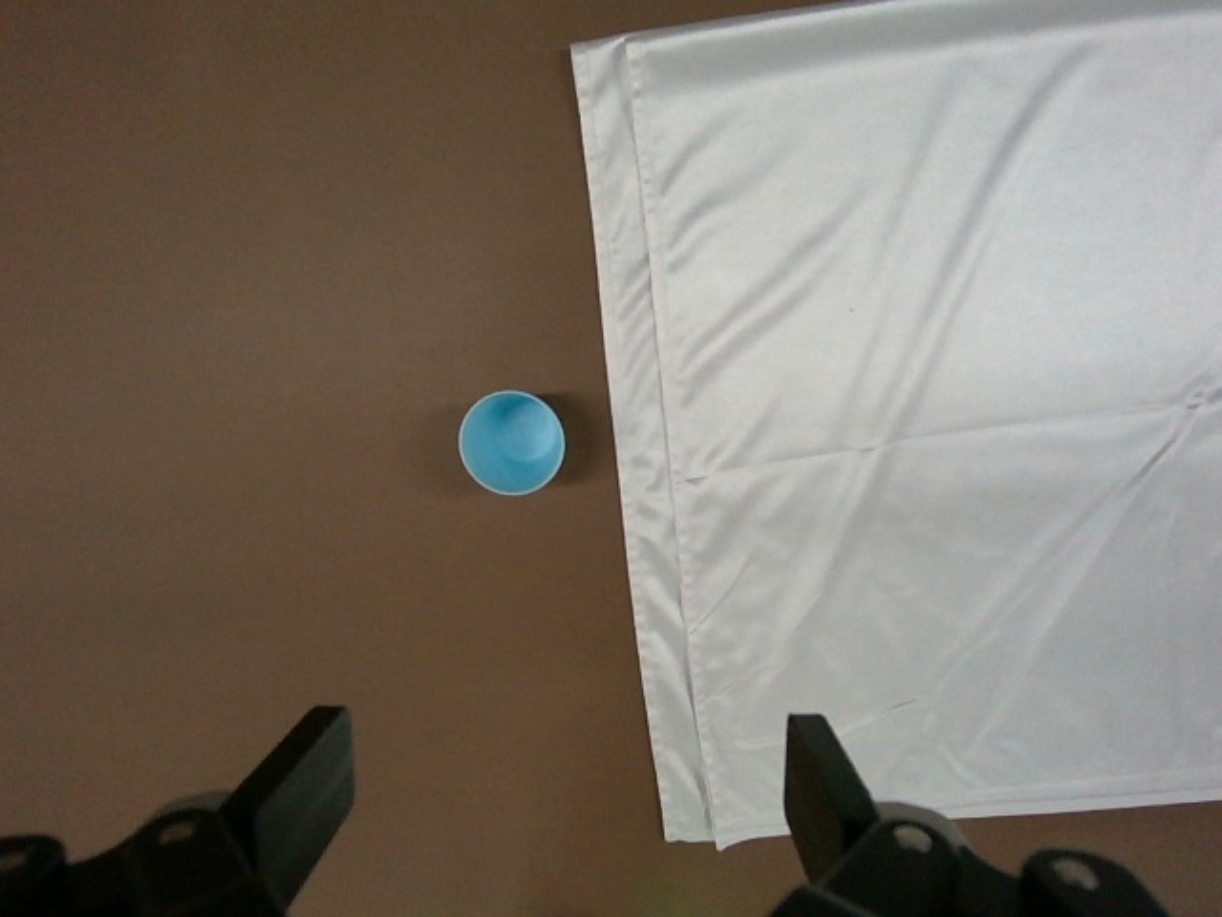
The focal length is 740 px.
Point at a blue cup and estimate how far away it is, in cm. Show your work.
Position in the image: (510, 438)
Opposite edges: (474, 405), (548, 480)
Apparent size = sqrt((548 - 474)^2 + (480 - 405)^2) = 105 px
True size: about 8.2 cm
Distance from the camera = focal length * true size / apparent size = 740 * 8.2 / 105 = 57.8 cm
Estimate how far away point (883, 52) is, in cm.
56.8
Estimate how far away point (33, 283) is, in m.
0.599
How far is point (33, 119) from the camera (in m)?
0.579
